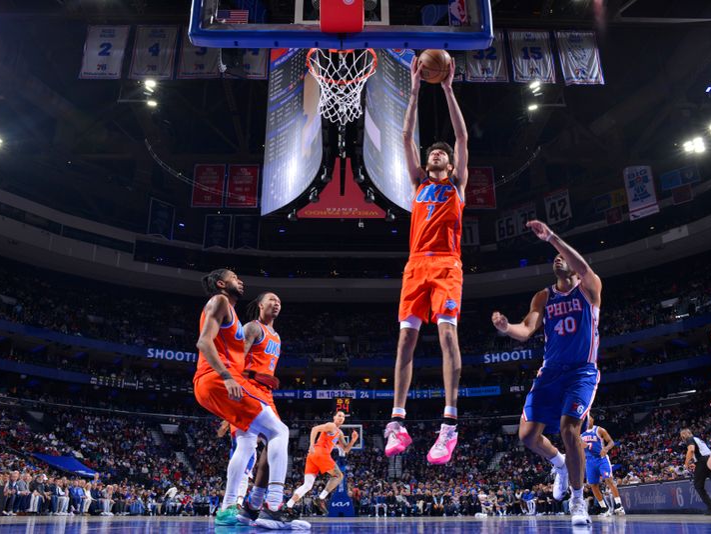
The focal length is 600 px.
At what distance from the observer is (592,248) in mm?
36885

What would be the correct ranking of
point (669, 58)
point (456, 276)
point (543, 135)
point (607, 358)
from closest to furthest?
point (456, 276), point (669, 58), point (543, 135), point (607, 358)

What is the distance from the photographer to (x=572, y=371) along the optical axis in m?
5.96

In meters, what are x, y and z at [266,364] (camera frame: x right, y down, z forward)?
(-1.01, 1.11, 6.82)

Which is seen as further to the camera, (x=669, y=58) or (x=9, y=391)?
(x=9, y=391)

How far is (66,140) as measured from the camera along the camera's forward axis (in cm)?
3054

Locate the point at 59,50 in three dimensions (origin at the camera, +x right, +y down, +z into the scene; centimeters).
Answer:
(-1301, -950, 2634)

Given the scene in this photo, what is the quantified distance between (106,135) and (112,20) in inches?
534

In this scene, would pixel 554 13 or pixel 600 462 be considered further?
pixel 554 13

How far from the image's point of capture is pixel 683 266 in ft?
119

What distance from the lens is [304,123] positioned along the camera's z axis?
16.5m

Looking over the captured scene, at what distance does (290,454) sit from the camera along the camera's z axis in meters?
33.8

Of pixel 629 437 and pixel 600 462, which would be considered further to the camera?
pixel 629 437

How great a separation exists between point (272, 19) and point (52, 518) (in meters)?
15.8

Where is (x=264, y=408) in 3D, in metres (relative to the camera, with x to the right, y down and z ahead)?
(-0.89, 1.37, 5.83)

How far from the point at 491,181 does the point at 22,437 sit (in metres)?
24.0

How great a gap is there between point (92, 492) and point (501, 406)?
1034 inches

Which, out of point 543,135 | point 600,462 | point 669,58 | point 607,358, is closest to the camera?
point 600,462

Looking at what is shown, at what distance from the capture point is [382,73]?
1605cm

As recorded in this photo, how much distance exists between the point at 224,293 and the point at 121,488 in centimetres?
2065

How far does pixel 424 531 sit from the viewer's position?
582cm

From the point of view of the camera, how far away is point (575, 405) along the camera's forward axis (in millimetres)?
5772

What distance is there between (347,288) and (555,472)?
1325 inches
